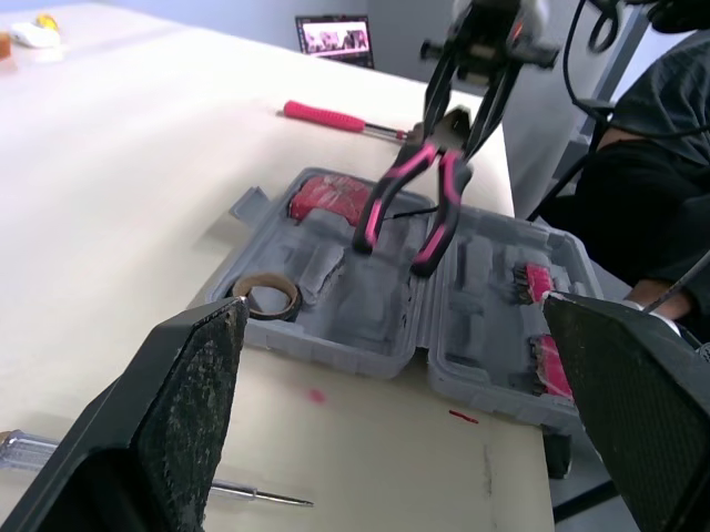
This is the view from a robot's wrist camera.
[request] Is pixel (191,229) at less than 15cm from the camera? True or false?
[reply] false
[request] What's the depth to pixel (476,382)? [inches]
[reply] It's about 8.7in away.
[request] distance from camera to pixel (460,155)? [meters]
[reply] 0.274m.
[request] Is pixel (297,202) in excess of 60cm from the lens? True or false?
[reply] false
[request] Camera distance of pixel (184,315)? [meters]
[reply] Pixel (184,315) sits about 0.083m away.
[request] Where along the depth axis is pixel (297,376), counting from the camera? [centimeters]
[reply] It's about 22.8cm away.
